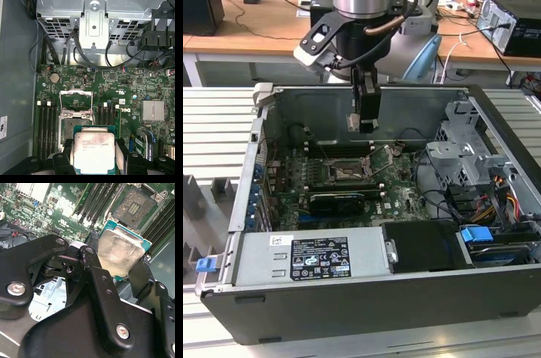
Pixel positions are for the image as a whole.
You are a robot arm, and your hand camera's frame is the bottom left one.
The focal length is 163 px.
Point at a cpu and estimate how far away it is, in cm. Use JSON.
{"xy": [119, 251], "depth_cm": 14.4}
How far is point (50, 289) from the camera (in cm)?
31.9
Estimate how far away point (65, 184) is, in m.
0.256
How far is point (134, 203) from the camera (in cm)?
26.8
